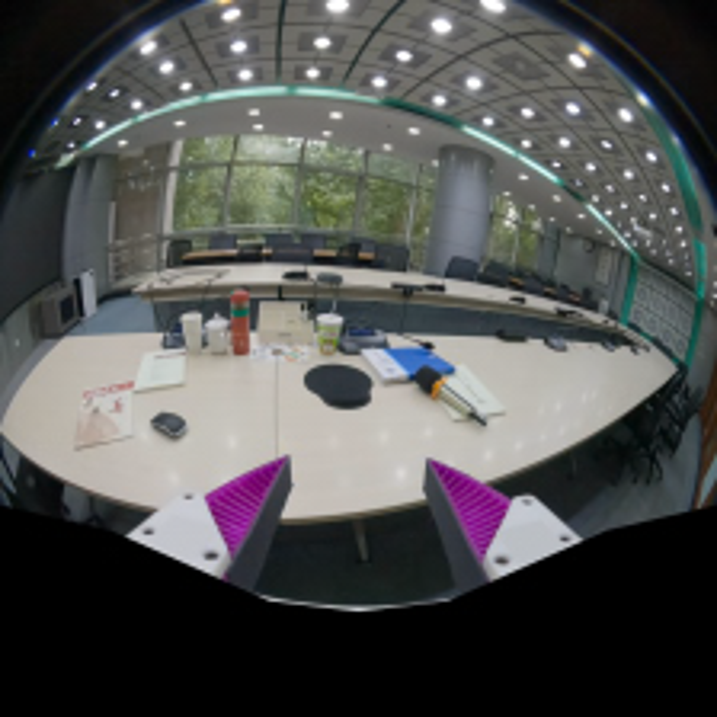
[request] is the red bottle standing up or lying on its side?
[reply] It's standing upright.
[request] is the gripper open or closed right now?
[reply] It's open, with a wide gap between the two fingers.
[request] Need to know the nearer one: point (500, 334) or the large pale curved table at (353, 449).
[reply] The large pale curved table at (353, 449)
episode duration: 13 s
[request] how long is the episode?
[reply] The episode is 13 s long.
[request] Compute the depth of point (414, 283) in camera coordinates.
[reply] 2.58 metres
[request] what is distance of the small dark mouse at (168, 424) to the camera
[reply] 0.54 metres
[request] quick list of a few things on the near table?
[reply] mouse, black mat, microphone, magazine, cups
